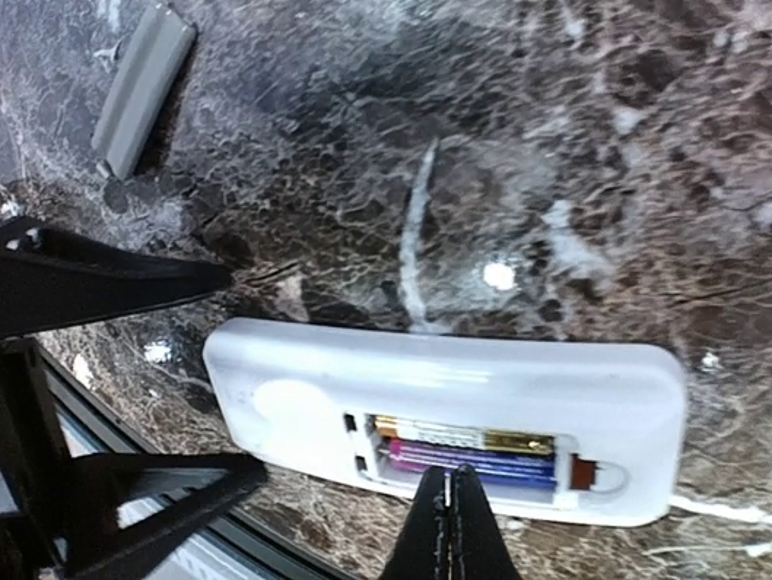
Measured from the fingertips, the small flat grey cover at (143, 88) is 136 mm away.
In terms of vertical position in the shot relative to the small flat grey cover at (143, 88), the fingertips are further down.
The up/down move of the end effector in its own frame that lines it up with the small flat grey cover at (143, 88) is 71 mm up.
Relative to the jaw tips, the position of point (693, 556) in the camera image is lower.
